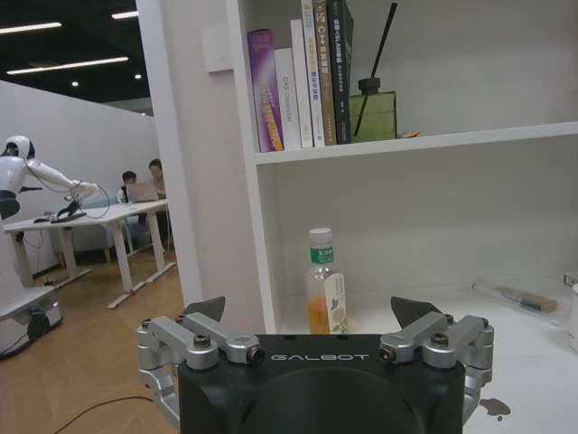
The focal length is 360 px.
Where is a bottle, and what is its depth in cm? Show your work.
Location: (323, 282)
Edge pixels: (305, 282), (343, 279)
Span in pixels = sqrt((343 - 305)^2 + (282 - 279)^2) = 38 px
True span: about 6.8 cm
Distance from the camera = focal length * true span / span in pixels = 360 * 6.8 / 38 = 64.4 cm
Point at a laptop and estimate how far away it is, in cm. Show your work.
Location: (143, 192)
Edge pixels: (127, 194), (155, 190)
Span in pixels = sqrt((155 - 127)^2 + (194 - 190)^2) = 28 px
True span: about 35.5 cm
Distance from the camera = focal length * true span / span in pixels = 360 * 35.5 / 28 = 456.4 cm
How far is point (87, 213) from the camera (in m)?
3.145
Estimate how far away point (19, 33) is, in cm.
494.8
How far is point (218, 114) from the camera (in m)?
0.810
